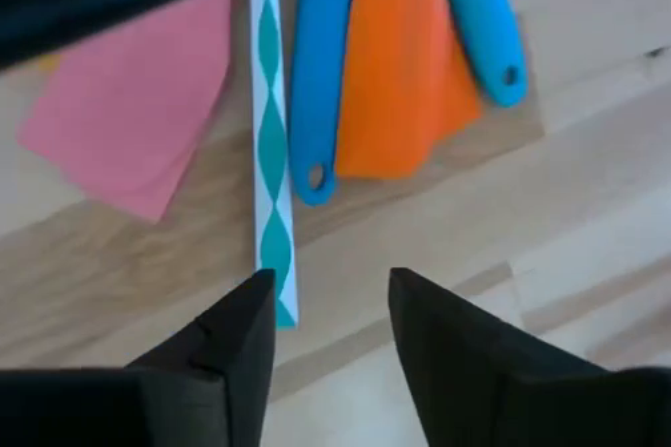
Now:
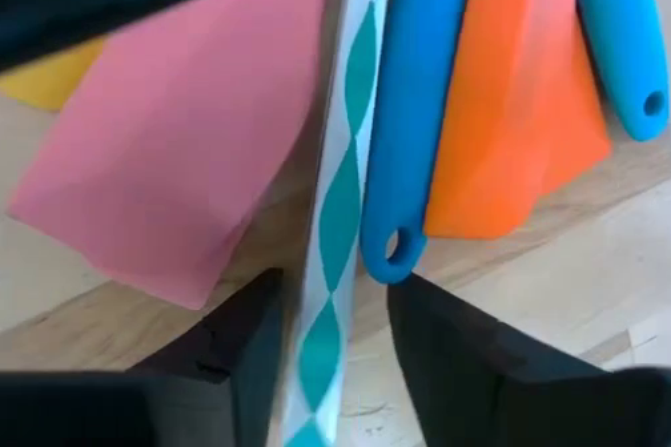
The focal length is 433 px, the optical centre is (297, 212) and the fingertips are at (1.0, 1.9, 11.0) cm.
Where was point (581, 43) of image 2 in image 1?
[452, 29]
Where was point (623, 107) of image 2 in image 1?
[488, 79]
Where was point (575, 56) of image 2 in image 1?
[446, 40]
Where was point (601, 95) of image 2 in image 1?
[475, 69]
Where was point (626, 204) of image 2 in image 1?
[504, 156]
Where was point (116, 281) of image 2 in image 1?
[92, 199]
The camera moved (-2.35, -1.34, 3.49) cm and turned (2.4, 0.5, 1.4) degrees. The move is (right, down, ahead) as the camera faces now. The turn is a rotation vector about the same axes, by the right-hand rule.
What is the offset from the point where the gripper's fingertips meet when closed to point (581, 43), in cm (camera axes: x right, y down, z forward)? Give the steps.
In image 1: (452, 29)
Lens distortion: small
With the camera's turn undone = (452, 29) rotated by (-2.4, -0.5, -1.4) degrees = (441, 47)
Disparity in x = 441 - 581 = -140 px
Pixels from centre = 441 - 297 = 144 px
Depth = (focal length × move right - pixels from centre × move ahead) / disparity = (433 × (-2.35) - 144 × 3.49) / (-140) = (-1017.55 - 502.56) / (-140) = -1520.11 / (-140) = 10.9 cm
Right of the camera ≈ 7.3 cm
Down from the camera ≈ -4.3 cm
From the fingertips = (right, down, depth) - fingertips = (7.3, -4.3, 10.9) - (1.0, 1.9, 11.0) = (6.3, -6.2, -0.1) cm
If I closed now, would that point be between the fingertips? no
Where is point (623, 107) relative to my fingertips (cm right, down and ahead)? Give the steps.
In image 1: (488, 79)
Lens distortion: small
With the camera's turn undone = (488, 79) rotated by (-2.4, -0.5, -1.4) degrees = (478, 95)
Disparity in x = 478 - 623 = -145 px
Pixels from centre = 478 - 297 = 181 px
Depth = (focal length × move right - pixels from centre × move ahead) / disparity = (433 × (-2.35) - 181 × 3.49) / (-145) = (-1017.55 - 631.69) / (-145) = -1649.24 / (-145) = 11.4 cm
Right of the camera = (x - centre x) × depth / focal length = (623 - 297) × 11.4 / 433 = 8.6 cm
Down from the camera = (y - centre y) × depth / focal length = (107 - 212) × 11.4 / 433 = -2.8 cm
From the fingertips = (right, down, depth) - fingertips = (8.6, -2.8, 11.4) - (1.0, 1.9, 11.0) = (7.6, -4.7, 0.4) cm
If I closed now, would that point be between the fingertips? no
